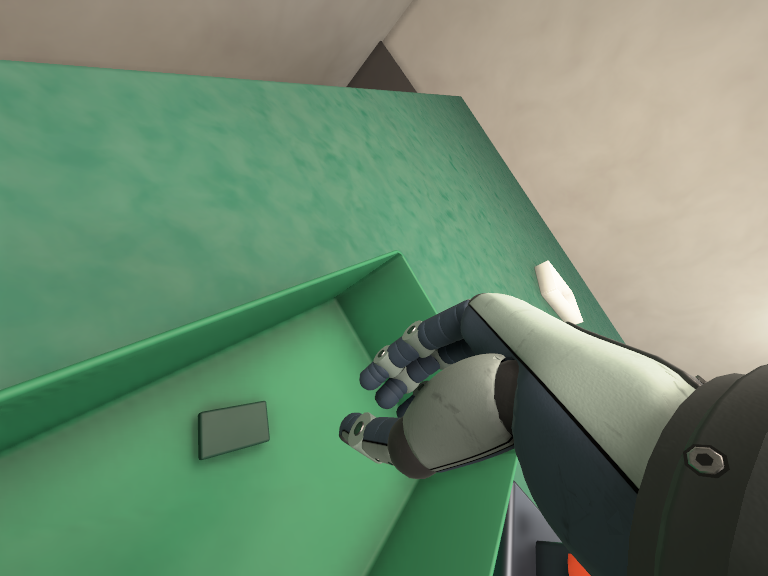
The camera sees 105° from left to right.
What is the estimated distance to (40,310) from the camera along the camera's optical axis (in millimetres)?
193

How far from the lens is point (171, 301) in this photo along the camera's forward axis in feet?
0.813

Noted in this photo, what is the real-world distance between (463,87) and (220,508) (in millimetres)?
2763

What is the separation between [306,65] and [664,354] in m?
3.756

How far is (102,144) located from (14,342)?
184 millimetres

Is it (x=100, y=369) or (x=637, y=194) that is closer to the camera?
(x=100, y=369)

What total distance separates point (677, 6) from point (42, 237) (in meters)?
2.909

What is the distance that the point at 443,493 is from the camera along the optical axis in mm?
297

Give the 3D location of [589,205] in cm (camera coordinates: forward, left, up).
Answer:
(234.0, -162.7, 65.3)

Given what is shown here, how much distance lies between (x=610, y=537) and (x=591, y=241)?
2979 millimetres

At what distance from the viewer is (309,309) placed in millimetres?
335

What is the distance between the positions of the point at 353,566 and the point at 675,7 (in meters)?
2.911

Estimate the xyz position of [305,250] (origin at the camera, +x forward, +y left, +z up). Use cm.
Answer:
(37.9, 10.1, 4.8)

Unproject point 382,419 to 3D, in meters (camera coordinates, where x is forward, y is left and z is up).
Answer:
(0.111, 0.001, -0.049)

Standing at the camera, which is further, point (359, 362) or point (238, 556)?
point (359, 362)

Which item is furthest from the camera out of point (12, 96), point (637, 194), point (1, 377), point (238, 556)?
point (637, 194)

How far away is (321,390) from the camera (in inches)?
11.98

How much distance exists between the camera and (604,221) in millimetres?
2356

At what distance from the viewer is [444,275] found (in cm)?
62.7

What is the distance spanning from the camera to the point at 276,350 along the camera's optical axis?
28.9cm

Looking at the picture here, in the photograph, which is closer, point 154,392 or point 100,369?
point 100,369

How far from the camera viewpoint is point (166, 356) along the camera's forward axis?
0.531ft

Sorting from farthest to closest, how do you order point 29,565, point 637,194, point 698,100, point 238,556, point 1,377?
point 637,194 → point 698,100 → point 238,556 → point 1,377 → point 29,565
